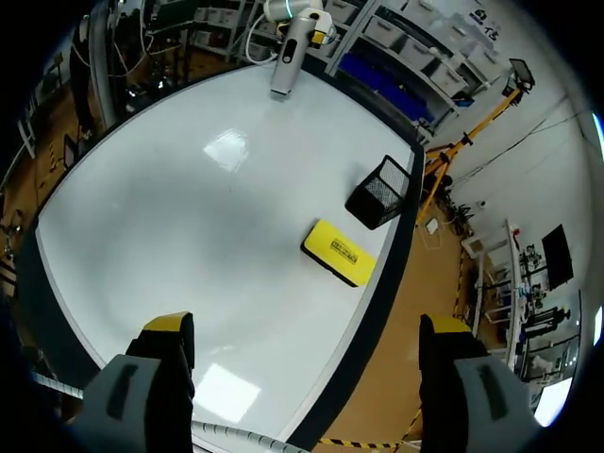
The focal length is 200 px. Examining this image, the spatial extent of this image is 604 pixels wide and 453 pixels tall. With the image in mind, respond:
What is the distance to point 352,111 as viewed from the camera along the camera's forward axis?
20.14 inches

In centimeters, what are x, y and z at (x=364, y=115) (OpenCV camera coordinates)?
(18.2, -36.4, 53.4)

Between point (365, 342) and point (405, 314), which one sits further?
point (405, 314)

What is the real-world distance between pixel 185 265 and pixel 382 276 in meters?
0.307

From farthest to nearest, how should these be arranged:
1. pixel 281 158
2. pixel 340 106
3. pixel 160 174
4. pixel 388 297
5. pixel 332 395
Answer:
pixel 340 106 → pixel 281 158 → pixel 388 297 → pixel 160 174 → pixel 332 395

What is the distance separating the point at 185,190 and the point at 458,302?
2303 mm

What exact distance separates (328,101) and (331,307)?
53.5 cm

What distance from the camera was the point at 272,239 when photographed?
273mm

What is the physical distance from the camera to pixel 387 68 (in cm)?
140.7

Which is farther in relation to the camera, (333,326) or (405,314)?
(405,314)

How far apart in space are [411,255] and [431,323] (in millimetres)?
1652

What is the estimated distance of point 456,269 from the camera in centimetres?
169.5

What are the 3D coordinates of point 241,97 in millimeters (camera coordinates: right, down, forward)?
(-153, -310, 369)

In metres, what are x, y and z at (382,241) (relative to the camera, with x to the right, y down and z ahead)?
(0.140, 0.019, 0.350)

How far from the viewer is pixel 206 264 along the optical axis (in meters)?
0.226

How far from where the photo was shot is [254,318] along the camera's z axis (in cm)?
22.3

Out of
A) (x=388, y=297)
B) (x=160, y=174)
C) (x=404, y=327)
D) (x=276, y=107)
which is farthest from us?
(x=404, y=327)

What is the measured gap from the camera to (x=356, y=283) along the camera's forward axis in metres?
0.272

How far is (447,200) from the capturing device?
1.985 metres

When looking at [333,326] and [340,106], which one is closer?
[333,326]

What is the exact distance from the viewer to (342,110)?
490mm

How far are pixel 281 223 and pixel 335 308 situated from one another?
14.5 cm

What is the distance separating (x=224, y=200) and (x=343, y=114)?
421 millimetres
